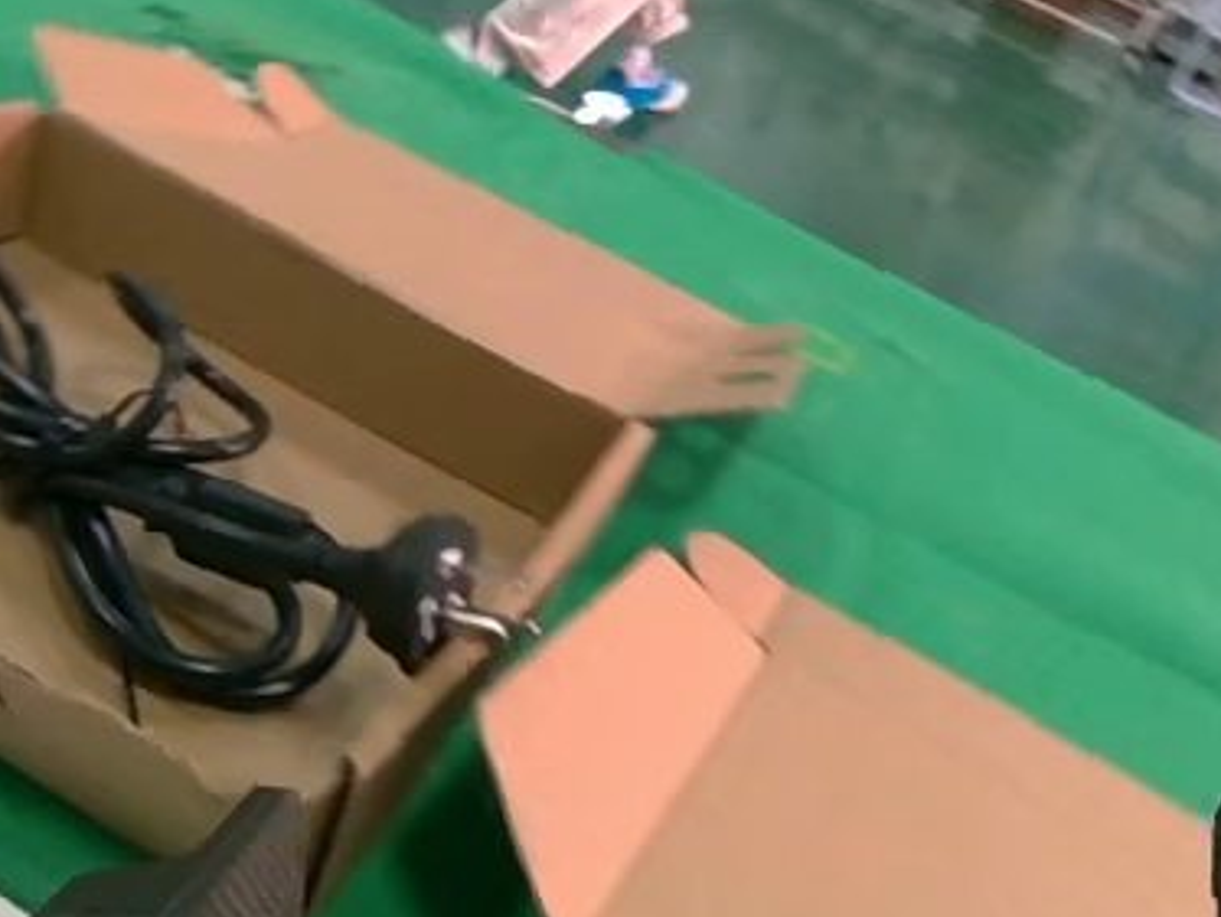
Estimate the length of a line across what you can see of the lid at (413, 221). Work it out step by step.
True span ≈ 31.1 cm
Endpoints: (41, 32), (777, 407)
Span in the image = √((777 − 41)² + (407 − 32)²) = 826 px
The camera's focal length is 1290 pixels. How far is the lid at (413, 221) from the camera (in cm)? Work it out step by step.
Depth = focal length × true span / span in the image = 1290 × 31.1 / 826 = 48.6 cm
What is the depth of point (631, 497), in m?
0.468
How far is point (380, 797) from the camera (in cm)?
27.4
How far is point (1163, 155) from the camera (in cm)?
515.8
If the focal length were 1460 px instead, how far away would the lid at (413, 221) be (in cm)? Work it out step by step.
Depth = focal length × true span / span in the image = 1460 × 31.1 / 826 = 55.0 cm
